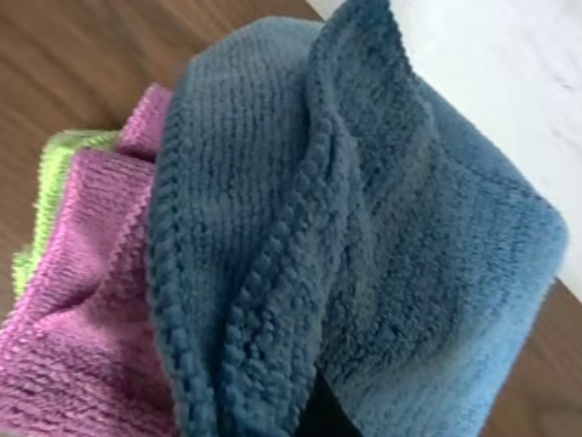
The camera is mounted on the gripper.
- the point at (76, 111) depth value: 18 cm.
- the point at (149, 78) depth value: 20 cm.
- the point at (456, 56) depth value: 26 cm.
